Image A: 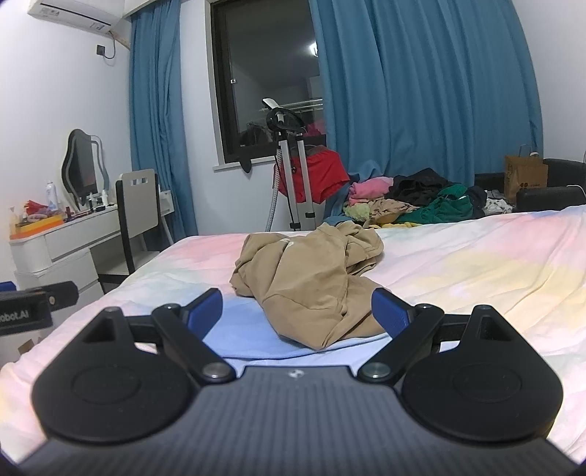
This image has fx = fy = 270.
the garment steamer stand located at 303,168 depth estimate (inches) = 54
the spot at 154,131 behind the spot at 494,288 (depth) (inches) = 57
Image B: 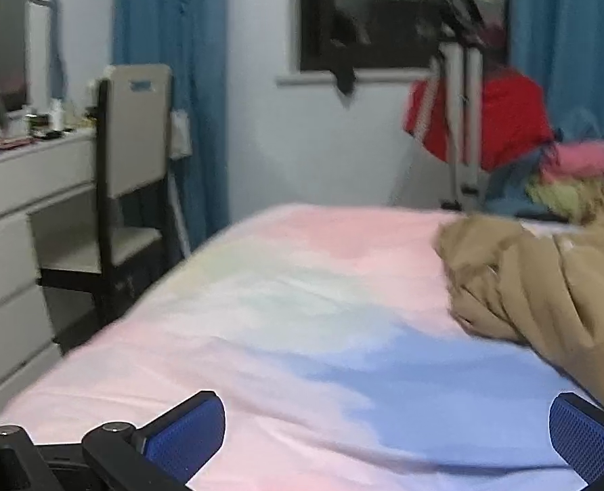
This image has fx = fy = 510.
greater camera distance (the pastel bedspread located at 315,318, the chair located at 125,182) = chair
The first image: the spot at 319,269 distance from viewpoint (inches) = 16
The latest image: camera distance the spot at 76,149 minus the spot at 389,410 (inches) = 37
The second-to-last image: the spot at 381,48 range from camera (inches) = 54
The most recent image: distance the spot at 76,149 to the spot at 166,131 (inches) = 13
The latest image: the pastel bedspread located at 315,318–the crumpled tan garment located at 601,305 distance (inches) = 10
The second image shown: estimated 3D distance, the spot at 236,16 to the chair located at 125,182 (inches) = 36
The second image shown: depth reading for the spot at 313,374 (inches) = 15
